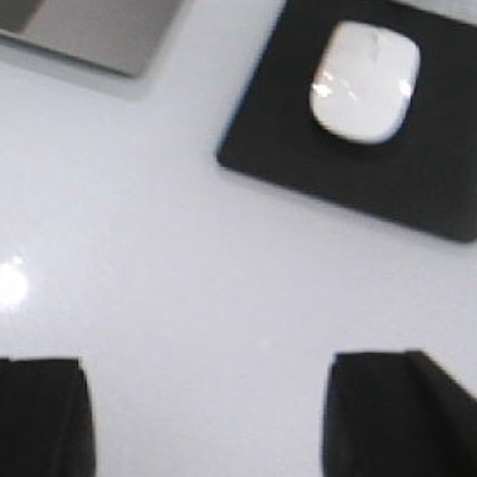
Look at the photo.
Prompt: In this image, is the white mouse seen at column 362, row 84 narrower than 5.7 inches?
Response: yes

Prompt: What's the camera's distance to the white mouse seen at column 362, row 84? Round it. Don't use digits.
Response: twenty-one inches

